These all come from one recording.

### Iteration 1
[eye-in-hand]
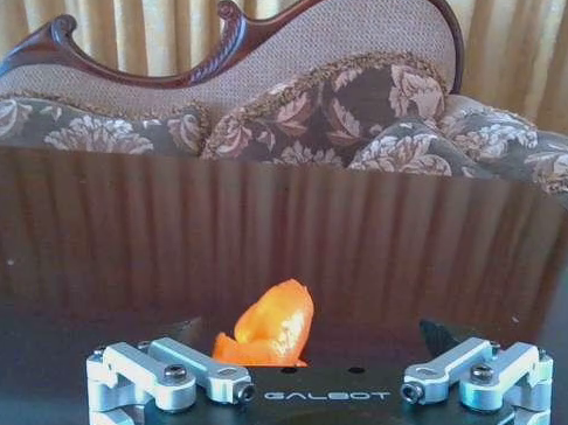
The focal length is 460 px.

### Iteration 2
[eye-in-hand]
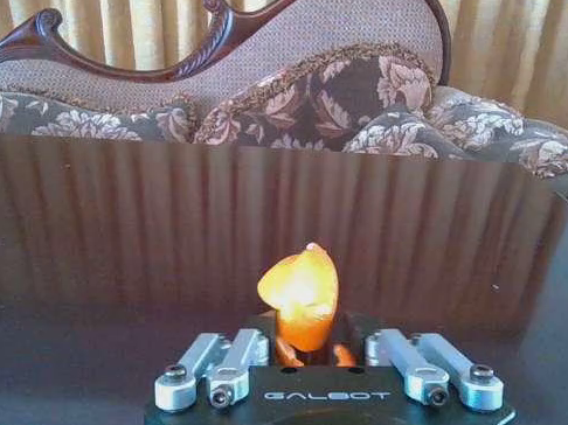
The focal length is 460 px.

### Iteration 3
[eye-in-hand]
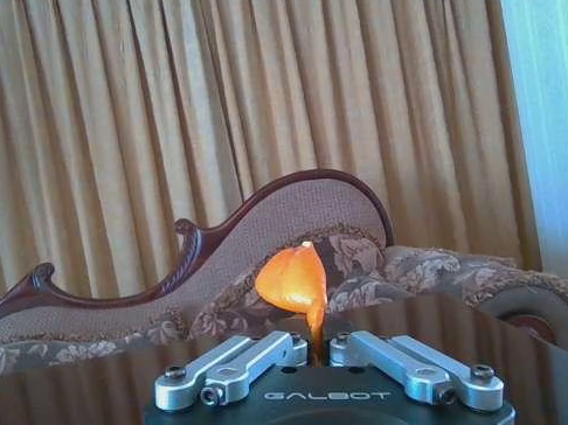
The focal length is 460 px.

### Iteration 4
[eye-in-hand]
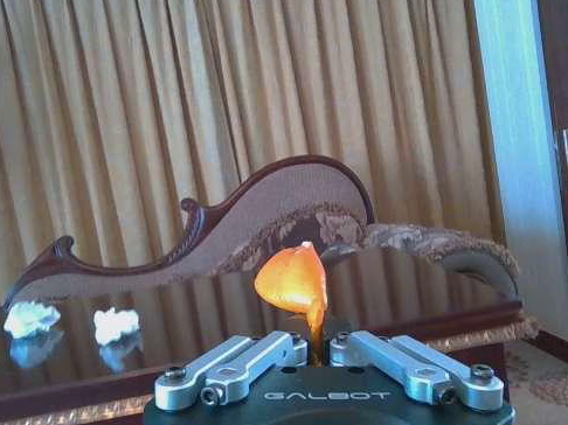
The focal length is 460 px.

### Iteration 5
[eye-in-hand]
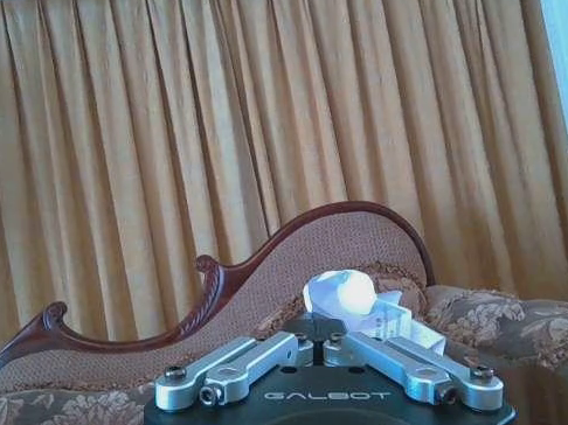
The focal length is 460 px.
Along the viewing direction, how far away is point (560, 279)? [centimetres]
218

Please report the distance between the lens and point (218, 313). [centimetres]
161

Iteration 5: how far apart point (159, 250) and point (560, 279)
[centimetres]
193

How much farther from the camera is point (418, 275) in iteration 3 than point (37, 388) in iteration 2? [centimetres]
110

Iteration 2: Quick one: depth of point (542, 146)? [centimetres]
87

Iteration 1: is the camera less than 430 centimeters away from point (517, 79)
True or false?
True.

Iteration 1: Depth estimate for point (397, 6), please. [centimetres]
145

